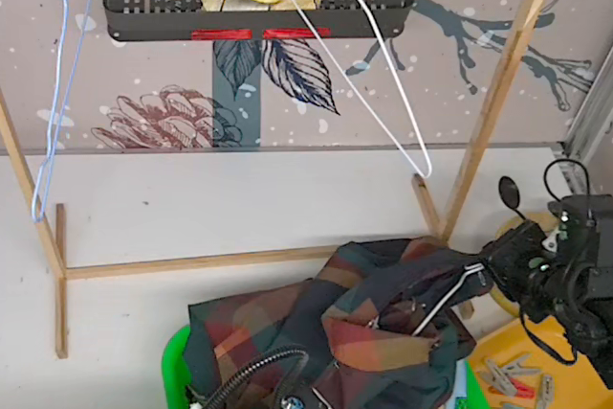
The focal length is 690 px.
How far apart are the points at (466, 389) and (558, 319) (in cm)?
25.8
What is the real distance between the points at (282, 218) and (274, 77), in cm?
24.6
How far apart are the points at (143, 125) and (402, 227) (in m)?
0.484
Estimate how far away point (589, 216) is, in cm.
62.1
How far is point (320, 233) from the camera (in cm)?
111.0
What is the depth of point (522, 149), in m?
1.239
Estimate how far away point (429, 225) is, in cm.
112.2
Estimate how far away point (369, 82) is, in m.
1.195
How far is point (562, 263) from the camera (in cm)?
64.9
